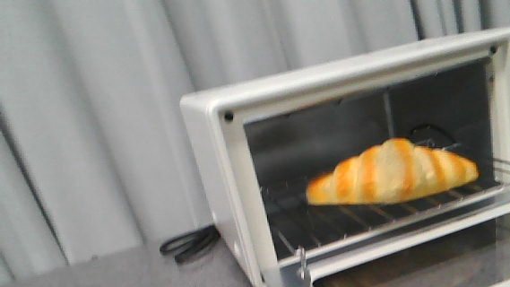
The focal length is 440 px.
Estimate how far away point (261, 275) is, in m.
0.397
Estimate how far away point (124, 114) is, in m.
0.619
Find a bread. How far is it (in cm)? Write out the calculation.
Position in the image: (397, 170)
Edge pixels: (306, 193), (456, 154)
Apparent span = √((456 - 306)² + (193 - 154)²) = 155 px
Physical span ≈ 14.3 cm
Distance = focal length · physical span / apparent span = 440 · 14.3 / 155 = 40.6 cm
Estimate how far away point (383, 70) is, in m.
0.381
